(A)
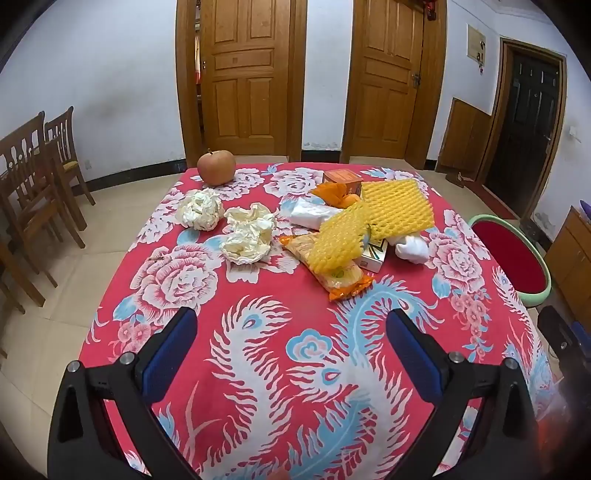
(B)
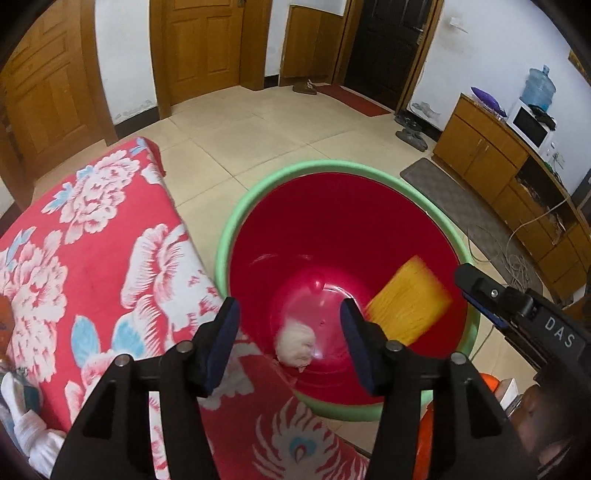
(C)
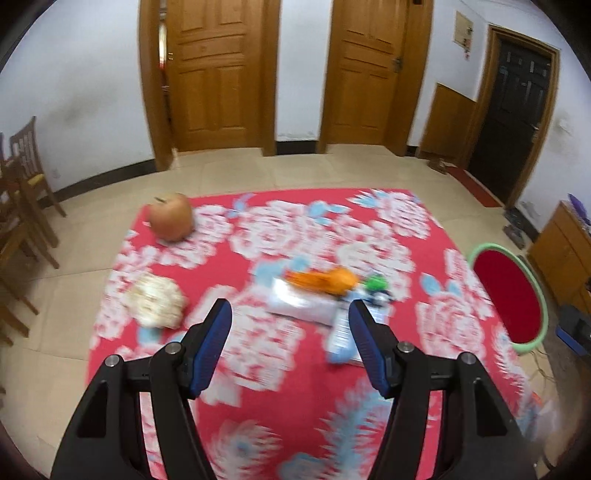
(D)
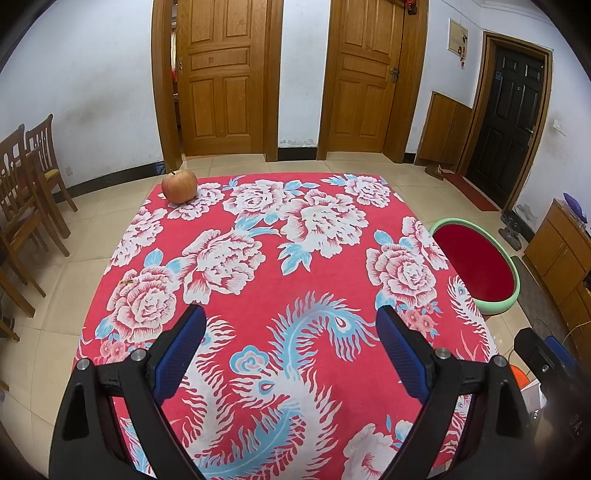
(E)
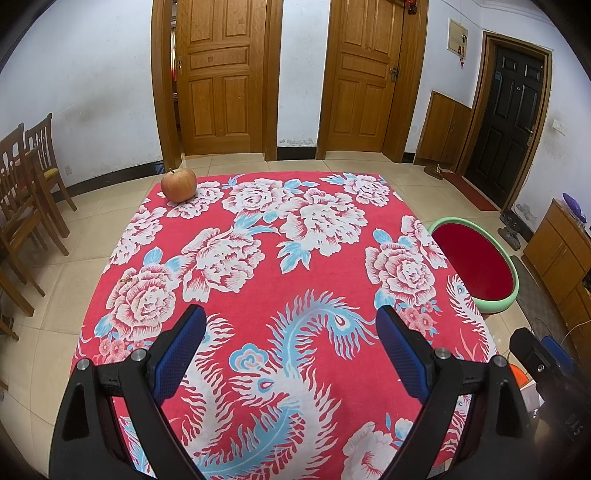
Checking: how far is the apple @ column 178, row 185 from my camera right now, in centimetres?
36.0cm
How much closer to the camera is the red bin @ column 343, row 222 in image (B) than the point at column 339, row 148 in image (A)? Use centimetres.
154.3cm
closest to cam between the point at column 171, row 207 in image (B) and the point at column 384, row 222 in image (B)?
the point at column 171, row 207 in image (B)
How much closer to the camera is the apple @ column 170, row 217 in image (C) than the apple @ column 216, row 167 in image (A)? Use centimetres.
8.8cm
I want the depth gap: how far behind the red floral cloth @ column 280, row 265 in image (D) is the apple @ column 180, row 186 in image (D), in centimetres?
6.6cm
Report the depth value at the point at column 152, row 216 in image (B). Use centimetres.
16.0cm
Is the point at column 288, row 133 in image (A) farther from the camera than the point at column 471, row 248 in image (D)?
yes
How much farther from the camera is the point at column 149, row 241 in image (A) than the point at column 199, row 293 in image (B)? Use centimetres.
13.6cm
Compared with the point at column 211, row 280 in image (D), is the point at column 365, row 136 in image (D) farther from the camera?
yes
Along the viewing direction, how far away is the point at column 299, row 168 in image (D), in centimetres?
178.3cm
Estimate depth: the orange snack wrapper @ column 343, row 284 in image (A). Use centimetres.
20.3cm
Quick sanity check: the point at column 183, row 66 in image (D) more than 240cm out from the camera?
no
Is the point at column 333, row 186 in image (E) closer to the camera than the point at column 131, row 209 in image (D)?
yes
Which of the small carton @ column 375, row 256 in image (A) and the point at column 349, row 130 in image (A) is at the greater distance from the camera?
the point at column 349, row 130 in image (A)
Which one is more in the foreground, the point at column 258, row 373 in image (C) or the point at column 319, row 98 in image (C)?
the point at column 258, row 373 in image (C)
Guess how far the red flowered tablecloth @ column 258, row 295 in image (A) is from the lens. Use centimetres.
21.5cm
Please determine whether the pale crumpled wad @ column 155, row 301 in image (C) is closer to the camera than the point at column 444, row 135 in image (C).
yes
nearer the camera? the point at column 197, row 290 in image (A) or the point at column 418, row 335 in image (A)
the point at column 418, row 335 in image (A)
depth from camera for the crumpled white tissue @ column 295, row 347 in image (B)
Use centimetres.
31.7cm
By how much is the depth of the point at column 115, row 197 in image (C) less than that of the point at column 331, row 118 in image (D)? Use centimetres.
57.6cm
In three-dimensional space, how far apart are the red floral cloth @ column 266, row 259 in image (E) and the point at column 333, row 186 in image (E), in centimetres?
24.4cm
